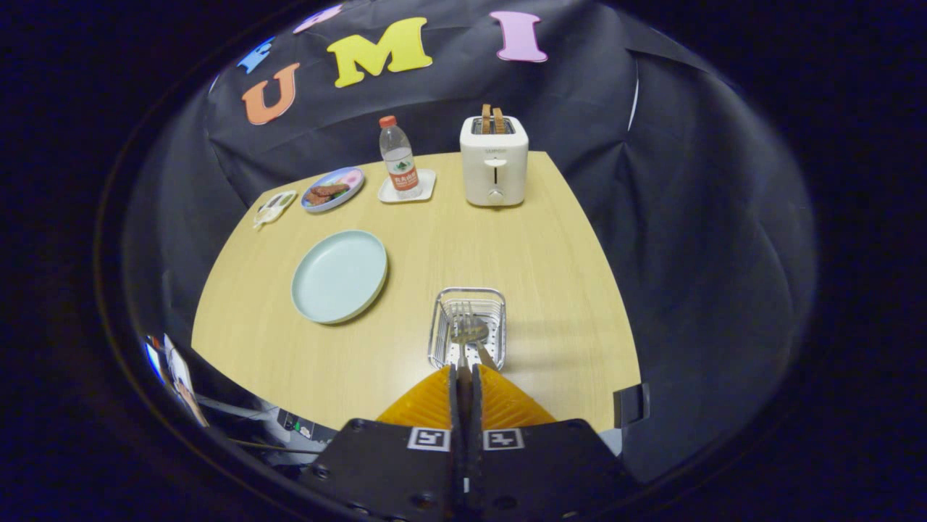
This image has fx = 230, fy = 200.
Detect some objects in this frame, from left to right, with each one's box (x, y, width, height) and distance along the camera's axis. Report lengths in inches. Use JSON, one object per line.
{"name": "light blue plate", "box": [291, 230, 96, 93], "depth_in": 15.3}
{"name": "light blue plate", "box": [301, 167, 64, 46], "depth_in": 23.1}
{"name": "white square plate", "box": [378, 169, 58, 34], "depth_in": 20.9}
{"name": "plastic water bottle", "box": [379, 115, 42, 84], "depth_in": 15.2}
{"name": "white toaster", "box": [460, 116, 69, 90], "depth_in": 14.3}

